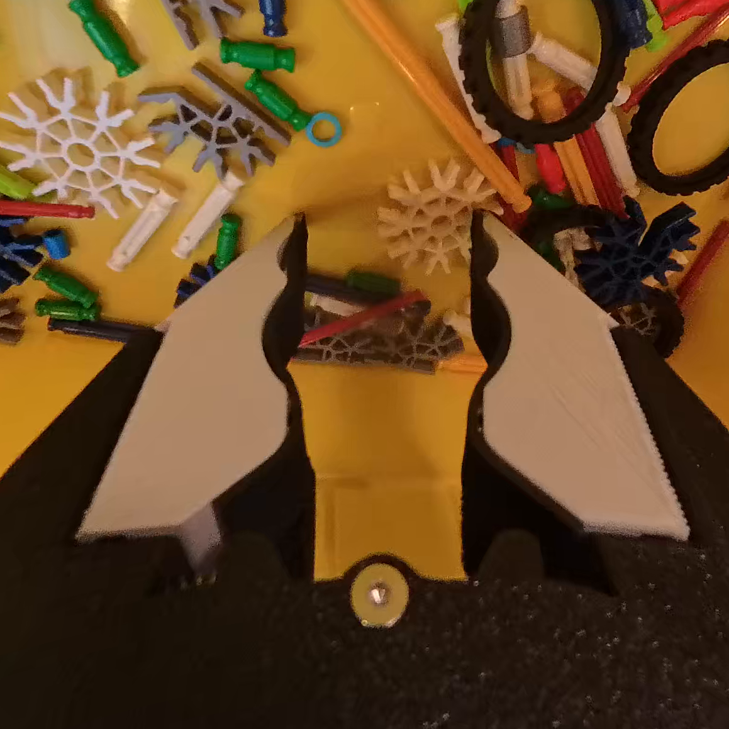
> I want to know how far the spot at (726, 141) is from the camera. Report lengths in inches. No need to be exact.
6 inches.
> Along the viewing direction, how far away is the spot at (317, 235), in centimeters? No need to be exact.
15 centimeters.
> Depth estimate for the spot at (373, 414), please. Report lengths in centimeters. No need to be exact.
19 centimeters.
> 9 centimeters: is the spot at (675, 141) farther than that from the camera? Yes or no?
Yes.
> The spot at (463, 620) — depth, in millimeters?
55 millimeters.
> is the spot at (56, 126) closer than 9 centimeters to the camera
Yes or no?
No.
